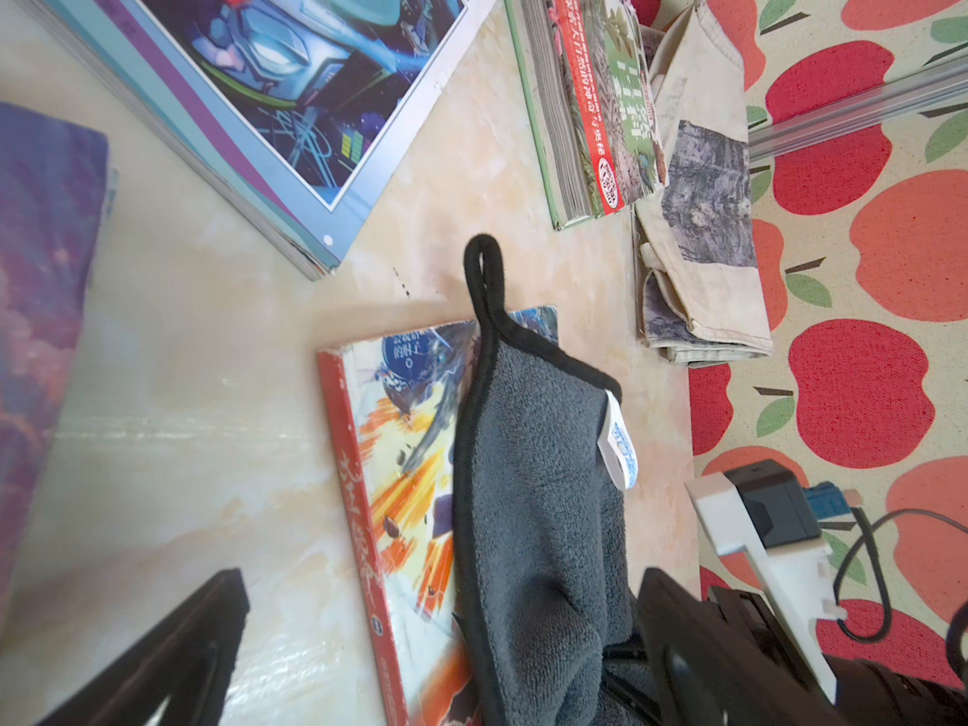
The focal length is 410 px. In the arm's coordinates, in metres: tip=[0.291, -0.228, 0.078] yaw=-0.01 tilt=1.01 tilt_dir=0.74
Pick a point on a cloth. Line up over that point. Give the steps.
Cloth: at (539, 527)
Where the gripper would land: (296, 535)
Offset right in the image: about 0.105 m
Offset up in the image: about -0.011 m
Image right, in the arm's axes = (cos(yaw), sin(yaw)) = (cos(-0.01), sin(-0.01)) = (1.000, -0.010)
Image up, in the arm's axes = (-sin(yaw), cos(yaw)) = (0.010, 1.000)
Move = offset right * image right + offset up * image up = 0.105 * (1.000, -0.010) + (-0.011) * (0.010, 1.000) = (0.105, -0.012) m
Target = tip + move = (0.291, -0.228) + (0.105, -0.012) = (0.396, -0.240) m
Distance to move = sqrt(0.105^2 + (-0.012)^2) = 0.106 m
Lined up before the move (within 0.02 m)? 0.106 >= 0.02, so no
